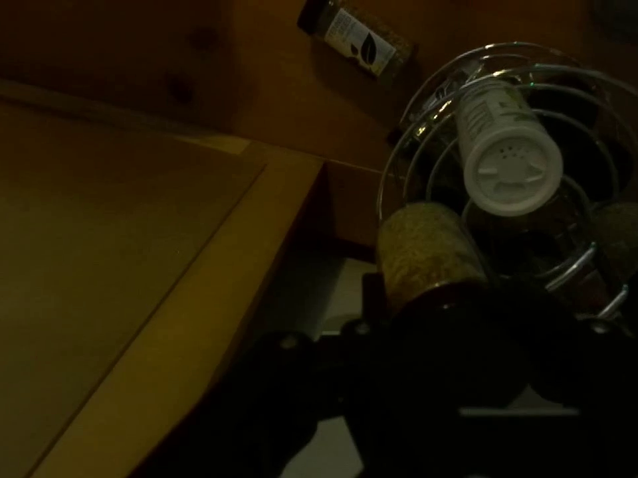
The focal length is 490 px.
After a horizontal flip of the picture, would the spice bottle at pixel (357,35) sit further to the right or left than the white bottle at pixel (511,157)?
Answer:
right
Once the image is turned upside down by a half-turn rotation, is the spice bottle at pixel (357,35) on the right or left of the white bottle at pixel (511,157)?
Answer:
right
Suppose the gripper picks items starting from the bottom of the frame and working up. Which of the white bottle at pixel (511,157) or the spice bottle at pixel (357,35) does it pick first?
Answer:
the white bottle
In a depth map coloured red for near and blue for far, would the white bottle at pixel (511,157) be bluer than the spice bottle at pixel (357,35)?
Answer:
no
